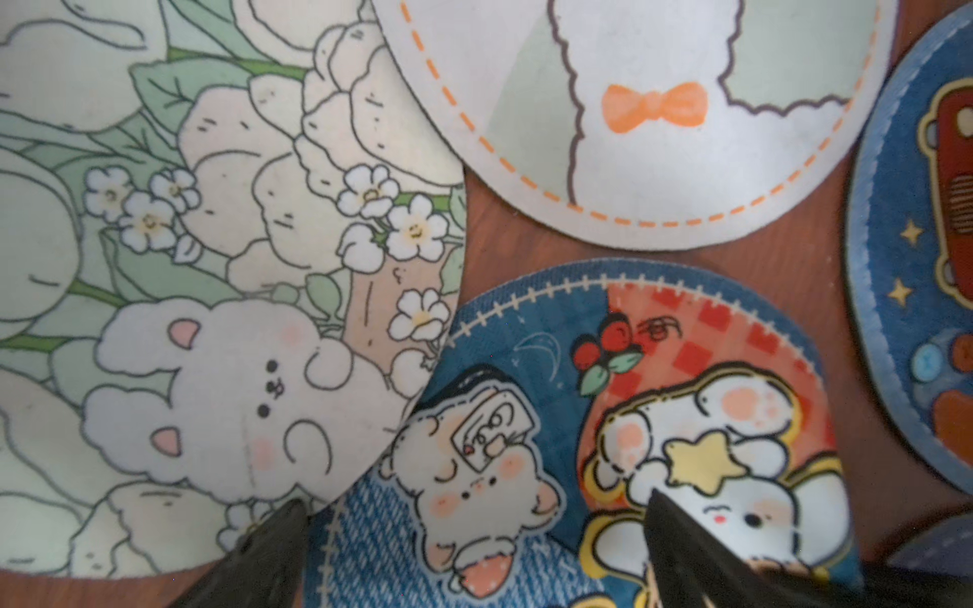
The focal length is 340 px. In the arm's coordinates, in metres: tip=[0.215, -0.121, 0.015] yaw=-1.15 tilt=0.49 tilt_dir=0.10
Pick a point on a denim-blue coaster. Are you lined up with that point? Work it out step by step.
Denim-blue coaster: pixel (623, 378)
Where the gripper would land: (477, 495)
Error right in the image ≈ 0.046 m
Error up in the image ≈ 0.030 m
Image right, in the arm's axes = (cos(yaw), sin(yaw)) = (cos(-1.15), sin(-1.15)) = (0.408, -0.913)
Image up, in the arm's axes = (-sin(yaw), cos(yaw)) = (0.913, 0.408)
Move = error right · image right + error up · image up = 0.046 · (0.408, -0.913) + 0.030 · (0.913, 0.408) = (0.046, -0.030) m
Goal = tip + move = (0.215, -0.121) + (0.046, -0.030) = (0.261, -0.151) m
Distance to move = √(0.046² + (-0.030)²) = 0.055 m
Lined up (within 0.02 m)? 0.055 ≥ 0.02, so no
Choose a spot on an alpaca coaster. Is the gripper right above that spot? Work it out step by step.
Alpaca coaster: pixel (653, 123)
Where the gripper would land: (477, 495)
Error right in the image ≈ 0.055 m
Error up in the image ≈ 0.104 m
Image right, in the arm's axes = (cos(yaw), sin(yaw)) = (cos(-1.15), sin(-1.15)) = (0.408, -0.913)
Image up, in the arm's axes = (-sin(yaw), cos(yaw)) = (0.913, 0.408)
Move = error right · image right + error up · image up = 0.055 · (0.408, -0.913) + 0.104 · (0.913, 0.408) = (0.117, -0.008) m
Goal = tip + move = (0.215, -0.121) + (0.117, -0.008) = (0.332, -0.129) m
Distance to move = √(0.117² + (-0.008)²) = 0.117 m
Lined up (within 0.02 m)? 0.117 ≥ 0.02, so no
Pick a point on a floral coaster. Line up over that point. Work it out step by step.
Floral coaster: pixel (234, 197)
Where the gripper would land: (477, 495)
Error right in the image ≈ -0.063 m
Error up in the image ≈ 0.079 m
Image right, in the arm's axes = (cos(yaw), sin(yaw)) = (cos(-1.15), sin(-1.15)) = (0.408, -0.913)
Image up, in the arm's axes = (-sin(yaw), cos(yaw)) = (0.913, 0.408)
Move = error right · image right + error up · image up = -0.063 · (0.408, -0.913) + 0.079 · (0.913, 0.408) = (0.046, 0.090) m
Goal = tip + move = (0.215, -0.121) + (0.046, 0.090) = (0.261, -0.031) m
Distance to move = √(0.046² + 0.090²) = 0.101 m
Lined up to begin with (within 0.02 m)? 0.101 ≥ 0.02, so no
